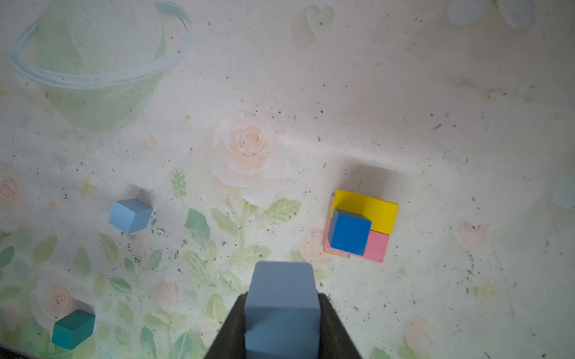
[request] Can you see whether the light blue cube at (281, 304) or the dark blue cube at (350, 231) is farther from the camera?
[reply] I'd go with the dark blue cube.
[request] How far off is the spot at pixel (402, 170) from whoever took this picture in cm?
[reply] Looks like 24.3 centimeters.
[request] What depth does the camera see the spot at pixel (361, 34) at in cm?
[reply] Somewhere near 24.6 centimeters.
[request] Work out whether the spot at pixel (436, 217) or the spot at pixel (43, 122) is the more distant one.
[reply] The spot at pixel (43, 122) sits farther back.
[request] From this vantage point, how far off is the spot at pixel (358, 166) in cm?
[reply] Roughly 24.8 centimeters.
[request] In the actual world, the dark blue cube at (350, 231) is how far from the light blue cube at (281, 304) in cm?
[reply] Just about 11.2 centimeters.
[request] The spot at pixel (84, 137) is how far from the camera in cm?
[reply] About 28.0 centimeters.
